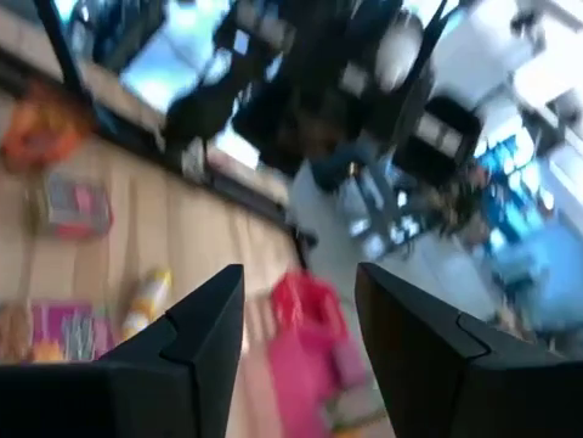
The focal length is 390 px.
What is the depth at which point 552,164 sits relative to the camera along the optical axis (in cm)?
398.5

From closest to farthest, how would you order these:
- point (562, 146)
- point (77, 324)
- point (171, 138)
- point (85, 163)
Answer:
point (77, 324), point (85, 163), point (171, 138), point (562, 146)

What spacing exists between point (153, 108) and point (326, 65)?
63.1cm

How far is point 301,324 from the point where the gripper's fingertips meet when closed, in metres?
0.56

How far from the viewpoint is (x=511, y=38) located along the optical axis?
403.8 centimetres

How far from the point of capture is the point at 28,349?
32.4 cm

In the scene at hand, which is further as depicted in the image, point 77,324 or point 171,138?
point 171,138

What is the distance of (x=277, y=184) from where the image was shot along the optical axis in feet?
3.32

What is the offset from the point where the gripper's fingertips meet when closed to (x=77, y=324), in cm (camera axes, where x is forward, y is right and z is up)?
(26.2, -21.4, -8.4)

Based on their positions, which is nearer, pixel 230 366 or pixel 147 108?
pixel 230 366

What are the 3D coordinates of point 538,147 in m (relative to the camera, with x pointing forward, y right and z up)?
(4.035, 2.458, 0.708)

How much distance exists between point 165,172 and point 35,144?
264 millimetres

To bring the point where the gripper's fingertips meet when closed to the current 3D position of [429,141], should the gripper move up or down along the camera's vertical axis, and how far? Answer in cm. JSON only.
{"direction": "up", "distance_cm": 7.0}

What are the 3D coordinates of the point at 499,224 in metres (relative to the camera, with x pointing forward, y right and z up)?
(4.110, 2.112, -0.056)

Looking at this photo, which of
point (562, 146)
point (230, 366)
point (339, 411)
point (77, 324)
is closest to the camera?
point (230, 366)

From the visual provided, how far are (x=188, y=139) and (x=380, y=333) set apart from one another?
0.61 meters

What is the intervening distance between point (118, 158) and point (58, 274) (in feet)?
0.80

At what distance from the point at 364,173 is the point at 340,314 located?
123.81 inches

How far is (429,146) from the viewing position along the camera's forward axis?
0.27 metres

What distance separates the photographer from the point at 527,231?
4014 millimetres

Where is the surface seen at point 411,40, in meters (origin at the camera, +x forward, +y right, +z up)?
(0.190, 0.057, 0.085)

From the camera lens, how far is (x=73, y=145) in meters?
0.46

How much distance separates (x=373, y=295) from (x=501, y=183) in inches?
180.49

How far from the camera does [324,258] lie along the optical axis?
3151 mm

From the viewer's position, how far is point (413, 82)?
218 mm

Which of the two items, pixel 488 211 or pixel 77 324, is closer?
pixel 77 324

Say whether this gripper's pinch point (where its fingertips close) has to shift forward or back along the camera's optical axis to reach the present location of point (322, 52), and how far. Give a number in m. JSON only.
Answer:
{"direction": "forward", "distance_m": 0.114}
